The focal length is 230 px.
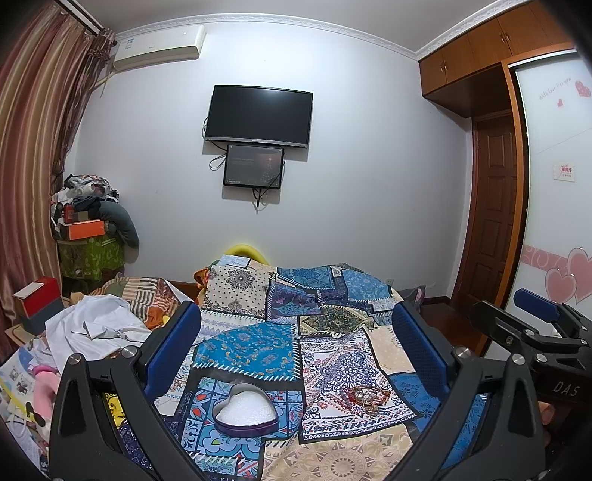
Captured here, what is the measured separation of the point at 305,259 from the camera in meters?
1.734

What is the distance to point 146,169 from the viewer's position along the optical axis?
1402mm

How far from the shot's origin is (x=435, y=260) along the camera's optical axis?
193.6 centimetres

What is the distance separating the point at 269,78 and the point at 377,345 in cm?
177.9

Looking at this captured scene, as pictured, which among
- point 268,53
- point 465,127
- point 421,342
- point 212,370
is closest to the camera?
point 421,342

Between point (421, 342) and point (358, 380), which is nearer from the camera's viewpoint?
point (421, 342)

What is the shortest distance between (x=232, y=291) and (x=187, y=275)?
3.495 ft

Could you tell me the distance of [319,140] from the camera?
5.134 ft

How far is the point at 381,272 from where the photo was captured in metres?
1.862

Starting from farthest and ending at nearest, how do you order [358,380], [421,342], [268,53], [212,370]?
[268,53]
[212,370]
[358,380]
[421,342]

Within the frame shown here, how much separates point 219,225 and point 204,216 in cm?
13.1

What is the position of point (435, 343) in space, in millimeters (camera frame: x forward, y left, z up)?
(75, -57, -43)

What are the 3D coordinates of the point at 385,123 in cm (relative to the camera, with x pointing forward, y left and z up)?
(160.7, -73.5, 95.9)

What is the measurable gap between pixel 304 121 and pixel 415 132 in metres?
1.007

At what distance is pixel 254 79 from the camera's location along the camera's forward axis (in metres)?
1.395

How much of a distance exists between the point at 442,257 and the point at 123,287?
8.363 ft

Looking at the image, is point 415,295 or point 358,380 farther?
point 415,295

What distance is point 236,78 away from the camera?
137.3cm

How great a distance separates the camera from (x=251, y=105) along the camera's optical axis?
137.8 cm

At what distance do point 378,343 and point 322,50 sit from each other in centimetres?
203.1

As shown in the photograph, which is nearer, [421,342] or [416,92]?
[421,342]

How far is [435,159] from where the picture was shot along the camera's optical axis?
173.2 cm

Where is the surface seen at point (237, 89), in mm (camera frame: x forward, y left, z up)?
(1335, 417, 1072)
